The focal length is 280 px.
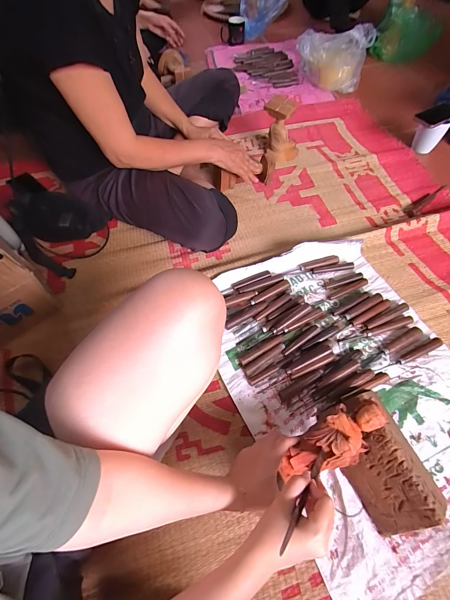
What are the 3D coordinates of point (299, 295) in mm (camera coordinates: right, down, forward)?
(187, -12, 712)

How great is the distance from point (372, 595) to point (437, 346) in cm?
46.6

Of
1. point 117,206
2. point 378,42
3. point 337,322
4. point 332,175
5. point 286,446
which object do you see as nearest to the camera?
point 286,446

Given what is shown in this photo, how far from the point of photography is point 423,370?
0.609 metres

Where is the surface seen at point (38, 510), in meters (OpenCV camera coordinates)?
(-0.139, 0.157, 0.212)

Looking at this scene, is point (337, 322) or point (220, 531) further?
point (337, 322)

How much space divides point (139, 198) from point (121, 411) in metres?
0.561

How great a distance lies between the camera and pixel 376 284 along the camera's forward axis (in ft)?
2.370

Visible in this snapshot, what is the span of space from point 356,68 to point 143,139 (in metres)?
1.081

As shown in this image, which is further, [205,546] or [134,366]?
[205,546]

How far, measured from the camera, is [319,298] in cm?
71.2

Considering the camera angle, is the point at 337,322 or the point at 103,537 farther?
the point at 337,322

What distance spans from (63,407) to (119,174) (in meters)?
0.617

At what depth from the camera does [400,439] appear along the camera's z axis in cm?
52.2

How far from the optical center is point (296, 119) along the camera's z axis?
1115mm

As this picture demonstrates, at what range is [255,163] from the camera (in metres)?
0.875

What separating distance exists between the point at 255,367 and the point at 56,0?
0.793 meters

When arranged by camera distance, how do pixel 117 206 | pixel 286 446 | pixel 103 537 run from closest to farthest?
1. pixel 103 537
2. pixel 286 446
3. pixel 117 206

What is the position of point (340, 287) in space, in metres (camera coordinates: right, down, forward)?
(0.291, -0.031, 0.716)

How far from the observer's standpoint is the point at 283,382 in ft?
1.993

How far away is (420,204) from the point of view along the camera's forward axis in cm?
85.9

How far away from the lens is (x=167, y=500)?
12.42 inches

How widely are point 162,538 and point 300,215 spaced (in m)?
0.835
